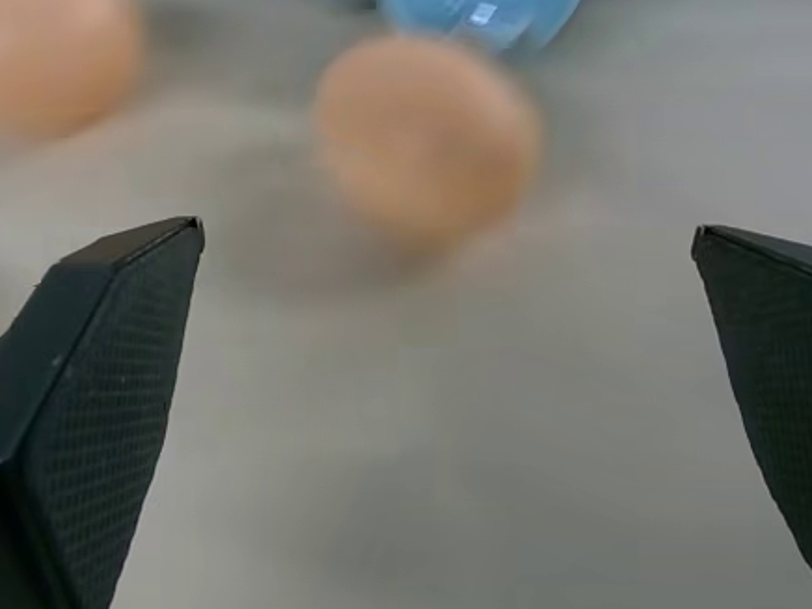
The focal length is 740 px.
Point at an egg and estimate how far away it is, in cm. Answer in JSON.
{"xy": [429, 133], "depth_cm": 14.0}
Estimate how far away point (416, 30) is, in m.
0.187
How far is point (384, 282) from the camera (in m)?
0.157
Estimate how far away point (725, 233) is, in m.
0.097
